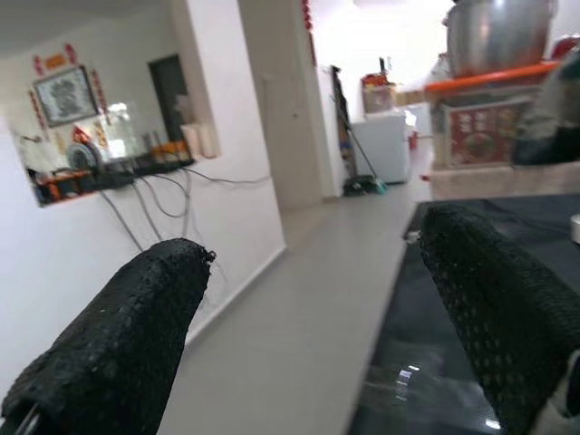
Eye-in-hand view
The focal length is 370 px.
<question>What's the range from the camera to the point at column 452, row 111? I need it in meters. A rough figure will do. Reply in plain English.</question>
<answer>The distance between the lens and the point at column 452, row 111 is 1.11 meters.</answer>
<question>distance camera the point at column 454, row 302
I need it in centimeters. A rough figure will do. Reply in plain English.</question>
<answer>The range from the camera to the point at column 454, row 302 is 8 centimeters.</answer>
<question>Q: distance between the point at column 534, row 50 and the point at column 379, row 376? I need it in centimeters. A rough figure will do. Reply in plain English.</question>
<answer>The vector from the point at column 534, row 50 to the point at column 379, row 376 has a length of 112 centimeters.</answer>
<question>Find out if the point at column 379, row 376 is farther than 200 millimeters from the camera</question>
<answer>Yes.</answer>
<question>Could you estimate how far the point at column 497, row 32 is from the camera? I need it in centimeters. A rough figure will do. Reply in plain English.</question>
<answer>The point at column 497, row 32 appears at a camera distance of 106 centimeters.</answer>
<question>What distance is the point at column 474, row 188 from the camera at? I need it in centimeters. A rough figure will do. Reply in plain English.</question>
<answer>In this image, the depth of the point at column 474, row 188 is roughly 110 centimeters.</answer>
